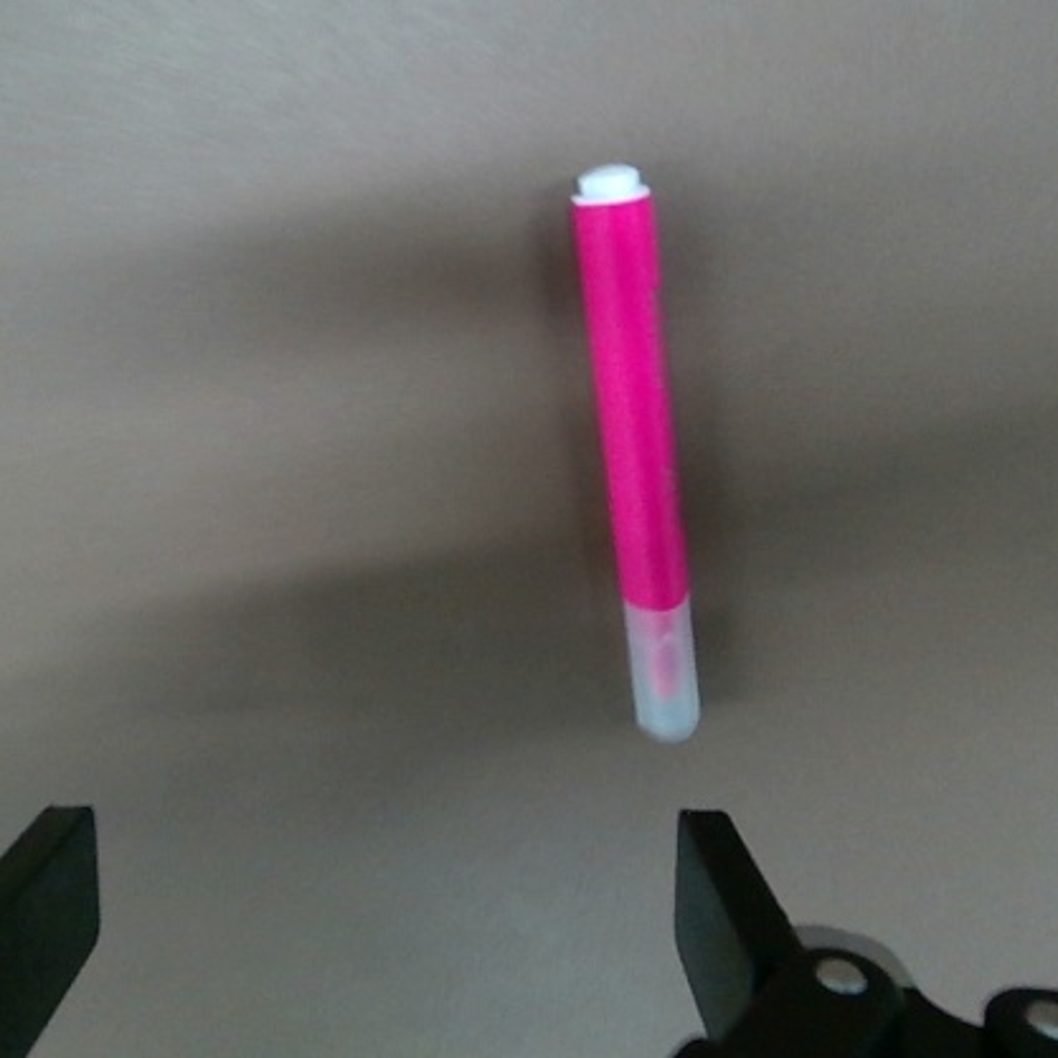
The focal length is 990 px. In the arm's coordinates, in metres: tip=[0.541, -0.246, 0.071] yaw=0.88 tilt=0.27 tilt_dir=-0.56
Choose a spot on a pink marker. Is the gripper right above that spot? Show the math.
Pink marker: at (615, 234)
Spot straight below the gripper: (396, 605)
Offset right in the image: about 0.048 m
Offset up in the image: about 0.088 m
Image right, in the arm's axes = (cos(yaw), sin(yaw)) = (cos(0.88), sin(0.88)) = (0.637, 0.771)
Image up, in the arm's axes = (-sin(yaw), cos(yaw)) = (-0.771, 0.637)
Move = offset right * image right + offset up * image up = 0.048 * (0.637, 0.771) + 0.088 * (-0.771, 0.637) = (-0.037, 0.093) m
New position = tip + move = (0.541, -0.246) + (-0.037, 0.093) = (0.504, -0.153) m
Distance to move = sqrt((-0.037)^2 + 0.093^2) = 0.100 m
Lined up (within 0.02 m)? 0.100 >= 0.02, so no
